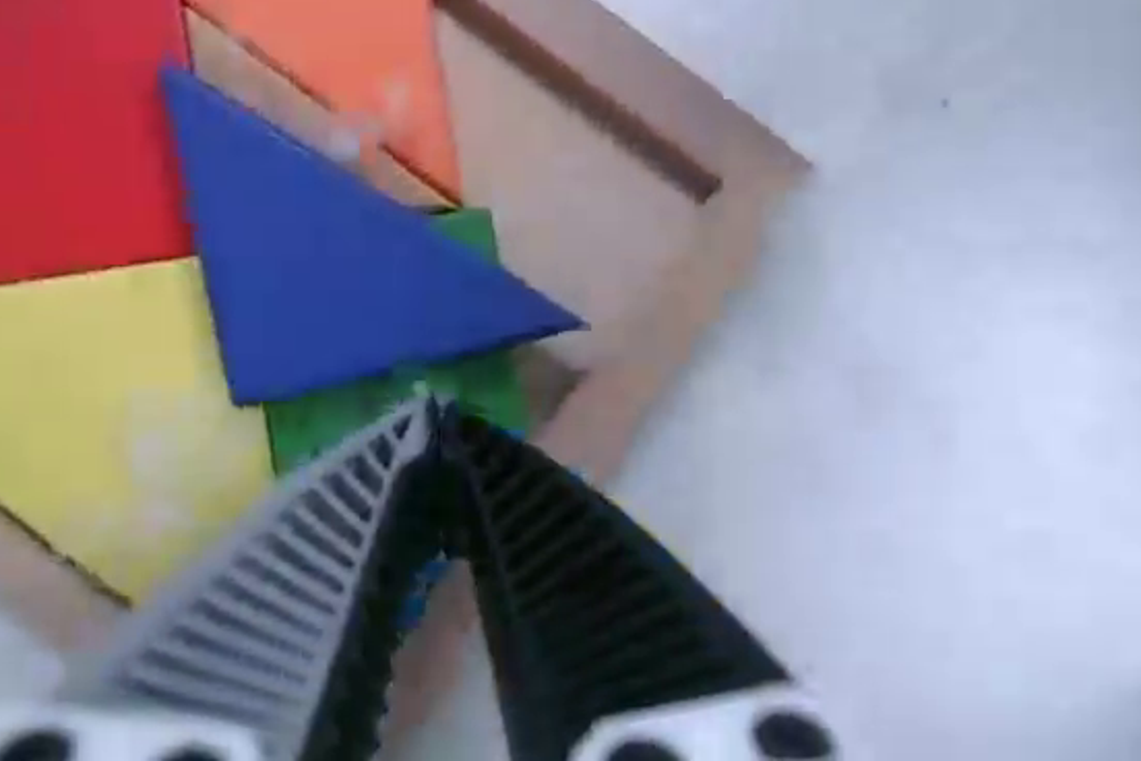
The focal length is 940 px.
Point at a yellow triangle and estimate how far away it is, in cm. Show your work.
Location: (60, 400)
Endpoints: (30, 282), (74, 568)
Span in pixels = sqrt((74 - 30)**2 + (568 - 282)**2) = 289 px
Actual span ~ 3.9 cm
Distance = focal length * actual span / span in pixels = 940 * 3.9 / 289 = 12.7 cm
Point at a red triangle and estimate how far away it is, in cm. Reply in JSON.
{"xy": [27, 149], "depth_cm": 12.8}
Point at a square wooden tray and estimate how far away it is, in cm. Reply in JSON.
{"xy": [741, 164], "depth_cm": 12.6}
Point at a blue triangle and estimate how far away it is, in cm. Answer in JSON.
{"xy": [337, 267], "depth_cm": 11.9}
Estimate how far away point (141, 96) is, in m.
0.127
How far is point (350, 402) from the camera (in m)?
0.124
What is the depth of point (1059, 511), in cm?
13.1
